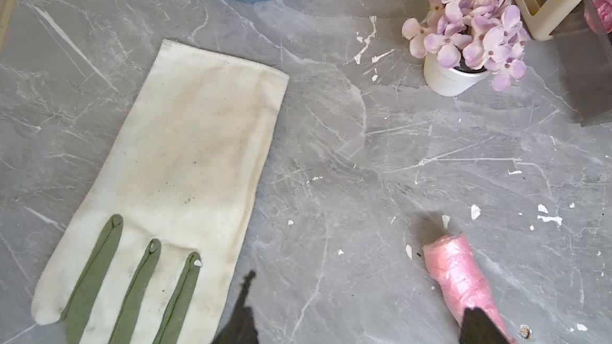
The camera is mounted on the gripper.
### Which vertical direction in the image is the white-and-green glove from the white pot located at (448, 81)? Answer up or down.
down

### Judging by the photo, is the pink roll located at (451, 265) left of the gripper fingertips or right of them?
right

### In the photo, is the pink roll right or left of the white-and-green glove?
right

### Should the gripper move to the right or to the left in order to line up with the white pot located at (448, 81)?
right

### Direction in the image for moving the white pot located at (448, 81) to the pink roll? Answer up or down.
down

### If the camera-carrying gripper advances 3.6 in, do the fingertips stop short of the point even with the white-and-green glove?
yes

